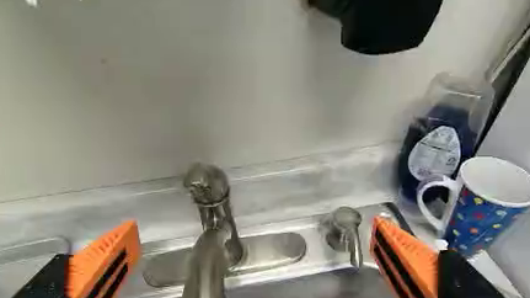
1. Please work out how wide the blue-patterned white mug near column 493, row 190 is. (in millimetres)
95
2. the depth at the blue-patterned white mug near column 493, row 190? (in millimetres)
374
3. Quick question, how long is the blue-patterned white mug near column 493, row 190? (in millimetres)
135
